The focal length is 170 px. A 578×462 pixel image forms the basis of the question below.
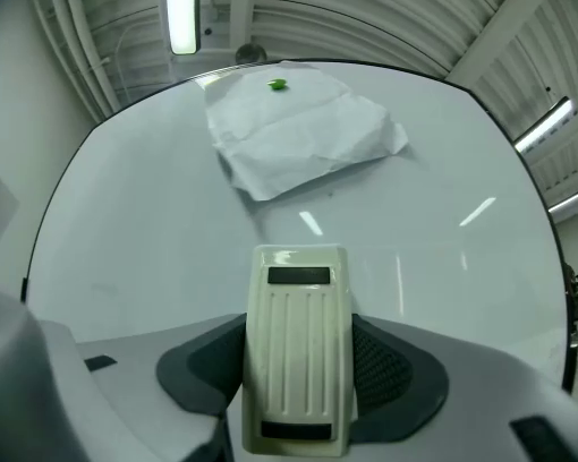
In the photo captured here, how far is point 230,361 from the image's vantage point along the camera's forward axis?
0.068 meters

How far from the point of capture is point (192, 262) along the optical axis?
132mm

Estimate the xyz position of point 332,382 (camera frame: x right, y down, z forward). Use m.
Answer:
(0.020, 0.072, 0.064)

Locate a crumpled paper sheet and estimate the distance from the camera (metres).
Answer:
(299, 138), 0.161 metres

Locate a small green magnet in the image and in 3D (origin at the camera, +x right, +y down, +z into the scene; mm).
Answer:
[278,84], at (-20, -228, 219)

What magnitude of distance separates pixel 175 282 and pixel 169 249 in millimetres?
31

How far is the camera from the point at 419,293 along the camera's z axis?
10.2 centimetres

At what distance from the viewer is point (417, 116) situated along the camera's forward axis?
7.01 inches

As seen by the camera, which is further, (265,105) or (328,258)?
(265,105)

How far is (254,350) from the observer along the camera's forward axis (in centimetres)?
7.4

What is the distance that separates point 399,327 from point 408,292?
5.0 centimetres

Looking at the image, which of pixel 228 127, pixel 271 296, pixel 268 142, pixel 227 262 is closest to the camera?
pixel 271 296

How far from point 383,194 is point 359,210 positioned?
29 mm

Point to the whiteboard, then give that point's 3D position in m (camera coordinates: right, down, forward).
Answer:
(142,236), at (-0.152, 0.005, 0.149)

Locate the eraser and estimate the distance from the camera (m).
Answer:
(296, 348), 0.073 m

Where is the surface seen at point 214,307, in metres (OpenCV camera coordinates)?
(-0.055, 0.056, 0.117)

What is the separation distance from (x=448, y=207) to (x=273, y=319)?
0.176m

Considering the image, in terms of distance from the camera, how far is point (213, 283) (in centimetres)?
12.3

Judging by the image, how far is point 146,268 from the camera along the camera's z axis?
13.5 cm

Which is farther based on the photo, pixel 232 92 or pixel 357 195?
pixel 232 92

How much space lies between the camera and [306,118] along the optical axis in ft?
0.589
